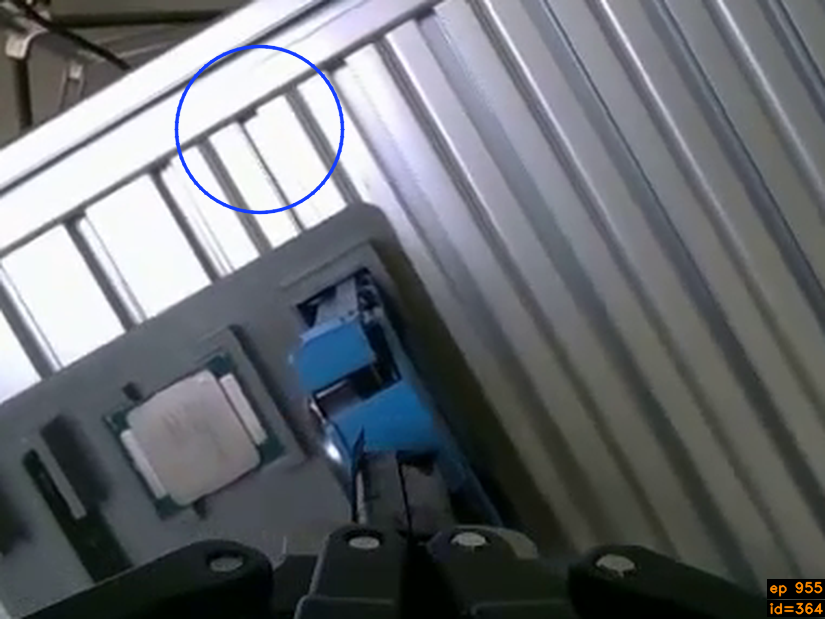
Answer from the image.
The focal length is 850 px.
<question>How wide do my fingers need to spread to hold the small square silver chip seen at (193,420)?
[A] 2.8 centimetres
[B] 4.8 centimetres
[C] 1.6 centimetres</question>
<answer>B</answer>
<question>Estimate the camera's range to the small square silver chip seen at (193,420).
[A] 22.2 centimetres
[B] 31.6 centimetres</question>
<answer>B</answer>
